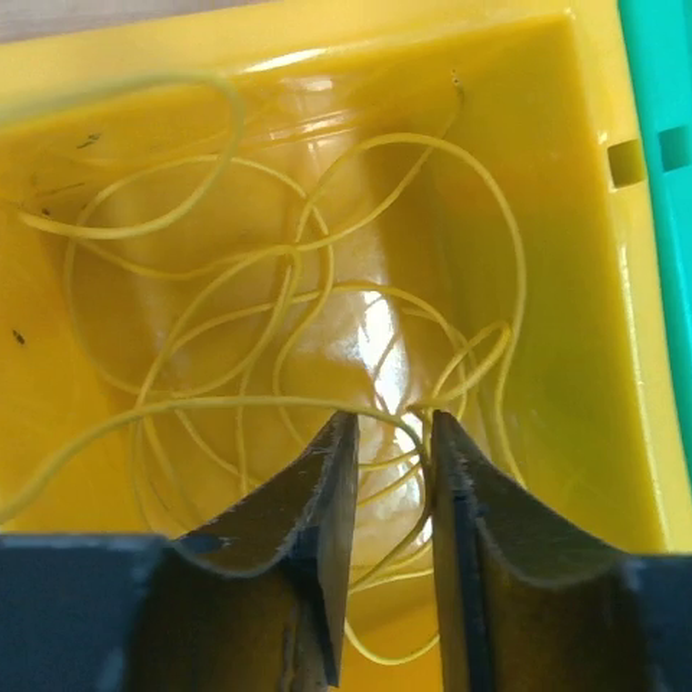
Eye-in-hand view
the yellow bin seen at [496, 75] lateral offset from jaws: Right 19 mm
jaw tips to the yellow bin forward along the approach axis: 30 mm
